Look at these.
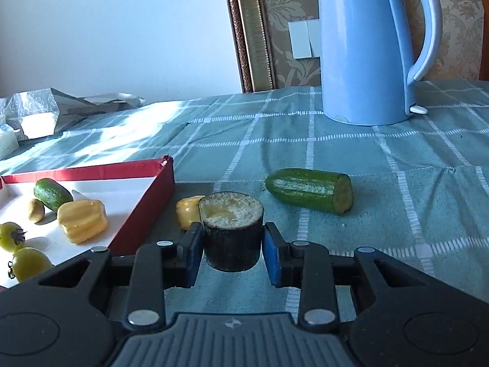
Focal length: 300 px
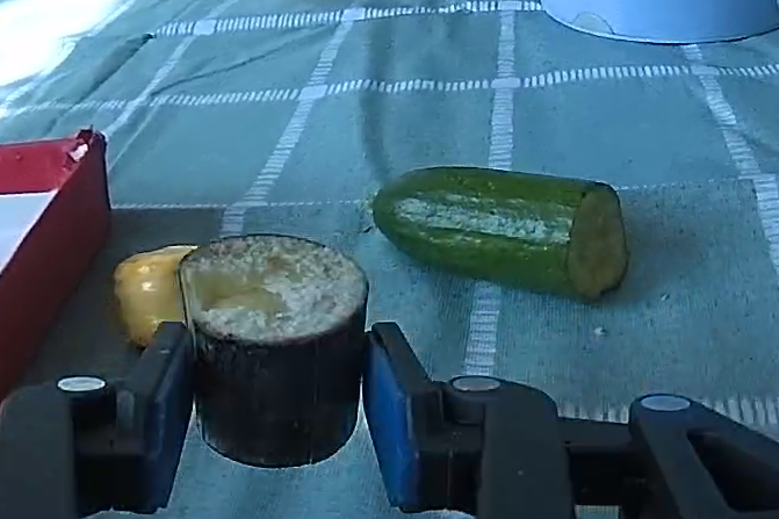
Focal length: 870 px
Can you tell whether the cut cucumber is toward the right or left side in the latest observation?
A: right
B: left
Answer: A: right
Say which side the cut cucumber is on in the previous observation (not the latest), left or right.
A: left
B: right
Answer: B: right
